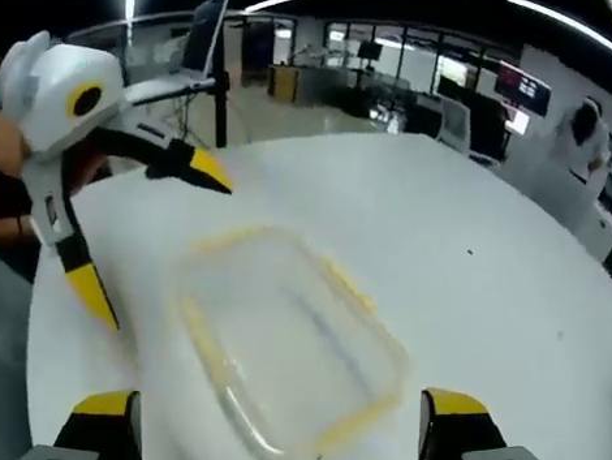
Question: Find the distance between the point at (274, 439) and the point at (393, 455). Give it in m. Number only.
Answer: 0.095

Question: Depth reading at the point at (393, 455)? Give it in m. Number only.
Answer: 0.150

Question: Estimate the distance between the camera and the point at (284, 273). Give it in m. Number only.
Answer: 0.296

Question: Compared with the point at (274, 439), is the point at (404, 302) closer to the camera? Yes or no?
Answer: no

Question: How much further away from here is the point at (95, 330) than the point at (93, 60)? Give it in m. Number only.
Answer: 0.088

